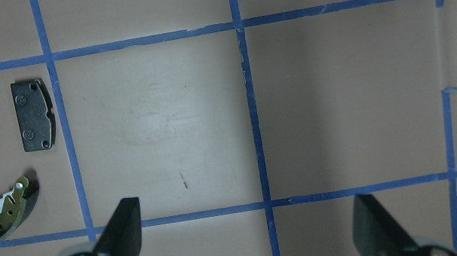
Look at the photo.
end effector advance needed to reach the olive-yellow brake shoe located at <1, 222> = 10.8 inches
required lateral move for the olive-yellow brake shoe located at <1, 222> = left
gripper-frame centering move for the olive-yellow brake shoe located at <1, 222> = 11.7 inches to the left, 6.4 inches down
